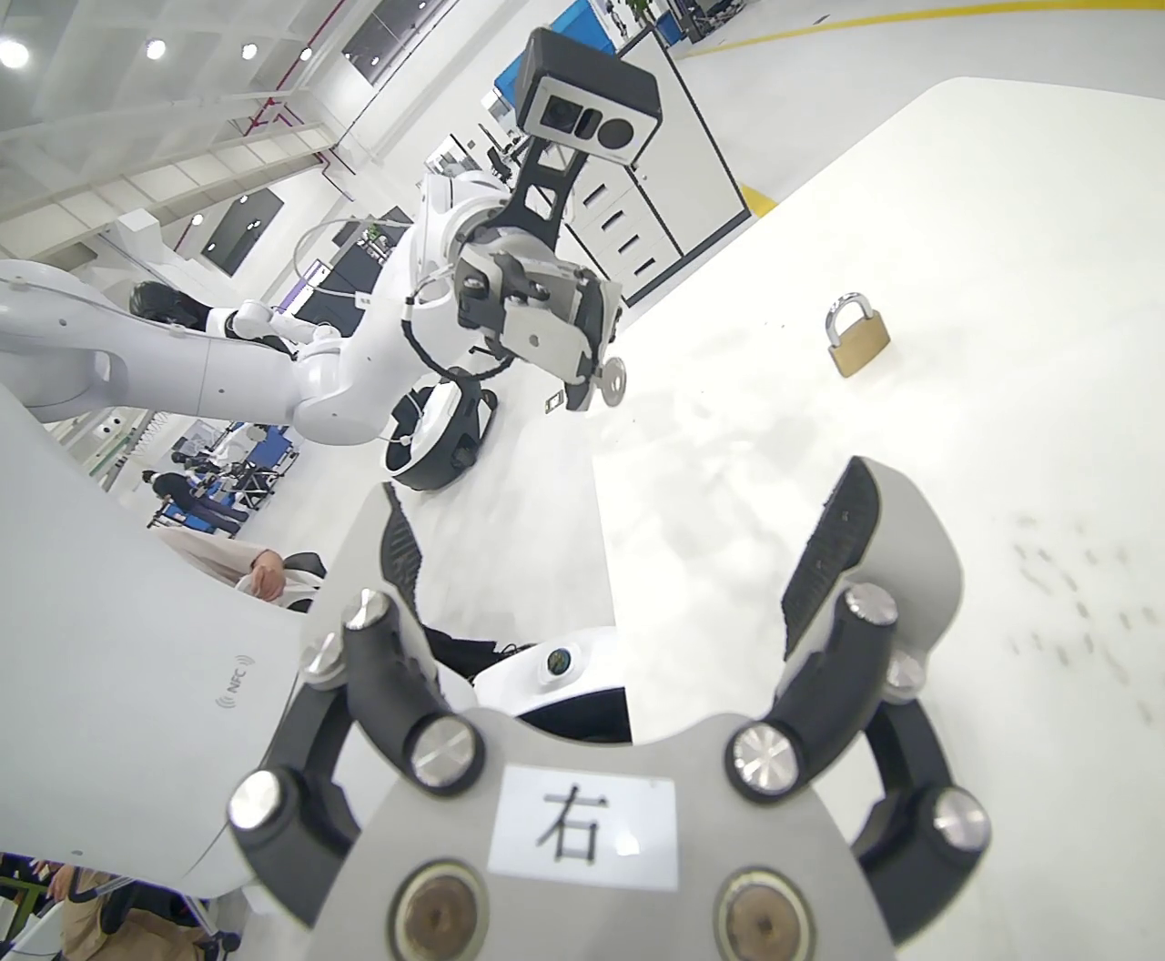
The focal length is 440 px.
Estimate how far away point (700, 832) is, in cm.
4.8
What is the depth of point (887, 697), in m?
0.072
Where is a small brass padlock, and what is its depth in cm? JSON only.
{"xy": [851, 348], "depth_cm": 32.8}
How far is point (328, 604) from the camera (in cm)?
8.6
